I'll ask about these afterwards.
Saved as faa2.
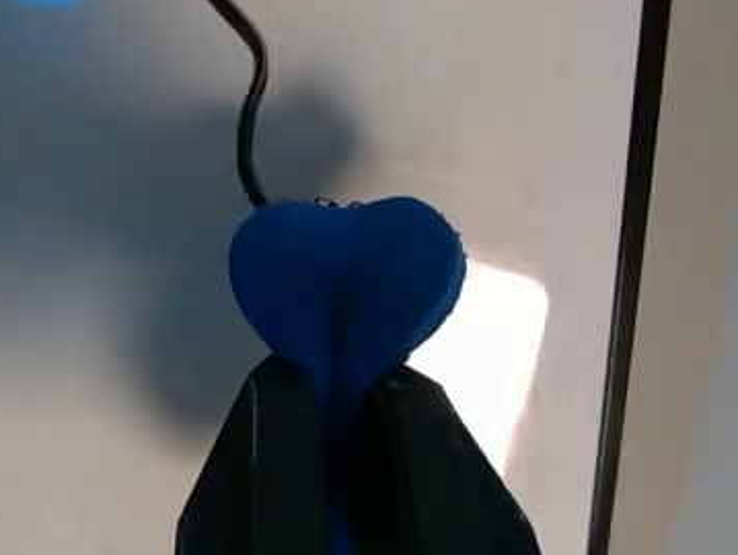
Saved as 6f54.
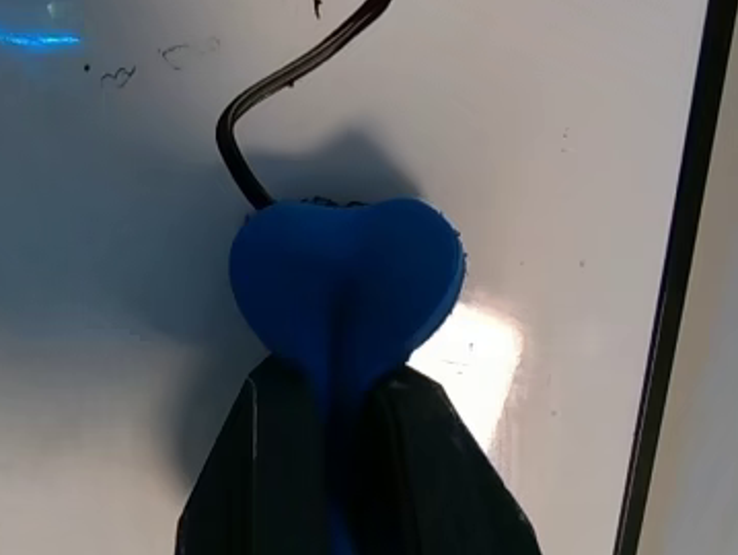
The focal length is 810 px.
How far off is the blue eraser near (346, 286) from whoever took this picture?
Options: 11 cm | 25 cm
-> 11 cm
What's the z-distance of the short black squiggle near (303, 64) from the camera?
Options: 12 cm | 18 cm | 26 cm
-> 12 cm
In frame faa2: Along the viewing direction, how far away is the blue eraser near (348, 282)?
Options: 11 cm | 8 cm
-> 11 cm
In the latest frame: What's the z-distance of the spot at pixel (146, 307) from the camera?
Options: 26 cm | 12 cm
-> 12 cm
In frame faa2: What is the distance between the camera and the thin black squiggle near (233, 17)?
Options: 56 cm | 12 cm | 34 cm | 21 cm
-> 12 cm
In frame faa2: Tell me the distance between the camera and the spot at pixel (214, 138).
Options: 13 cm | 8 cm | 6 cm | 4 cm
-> 13 cm
